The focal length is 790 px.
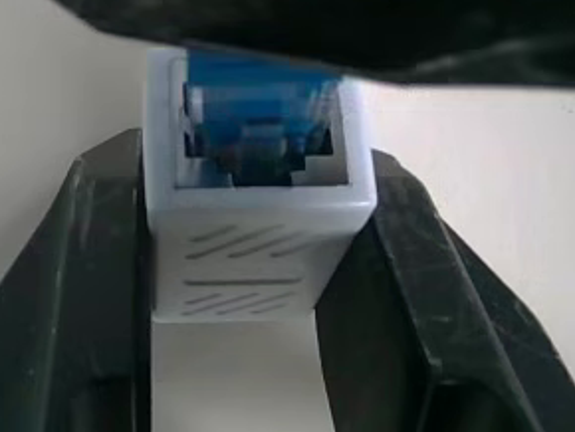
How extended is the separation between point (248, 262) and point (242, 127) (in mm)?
15

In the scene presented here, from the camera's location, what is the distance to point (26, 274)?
0.221ft

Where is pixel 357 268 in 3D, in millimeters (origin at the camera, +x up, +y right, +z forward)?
(-5, 7, 79)

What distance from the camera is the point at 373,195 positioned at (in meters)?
0.075

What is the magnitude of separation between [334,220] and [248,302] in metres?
0.019

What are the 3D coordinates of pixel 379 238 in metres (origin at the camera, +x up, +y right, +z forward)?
(-0.002, 0.008, 0.075)

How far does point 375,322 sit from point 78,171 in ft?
0.106

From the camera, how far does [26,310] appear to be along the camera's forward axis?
65 millimetres

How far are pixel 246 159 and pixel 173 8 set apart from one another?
2.4cm

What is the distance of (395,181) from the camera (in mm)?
83

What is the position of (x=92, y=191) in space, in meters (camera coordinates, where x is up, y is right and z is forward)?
(0.002, -0.019, 0.076)

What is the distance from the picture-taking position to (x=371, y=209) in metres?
0.075

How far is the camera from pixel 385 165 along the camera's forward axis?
85 mm

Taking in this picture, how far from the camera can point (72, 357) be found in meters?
0.061

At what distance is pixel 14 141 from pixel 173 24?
5.3cm

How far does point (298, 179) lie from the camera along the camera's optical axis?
76 millimetres

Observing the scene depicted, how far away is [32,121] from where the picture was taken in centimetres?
10.2
